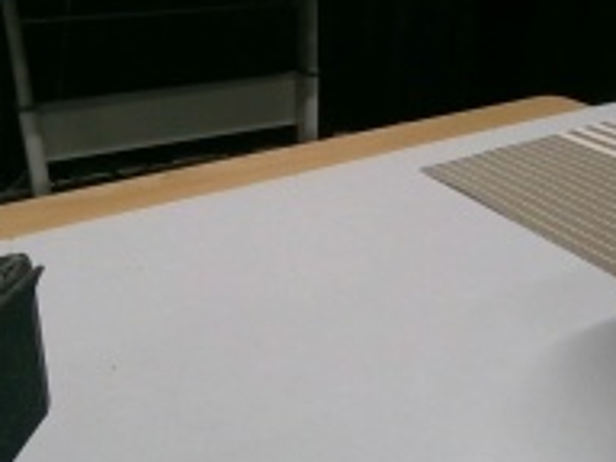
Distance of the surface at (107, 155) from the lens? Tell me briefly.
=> 177.4 cm, roughly.
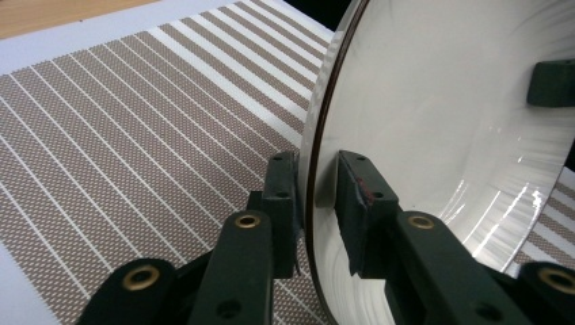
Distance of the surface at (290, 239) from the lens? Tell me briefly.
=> 7.7 cm, roughly.
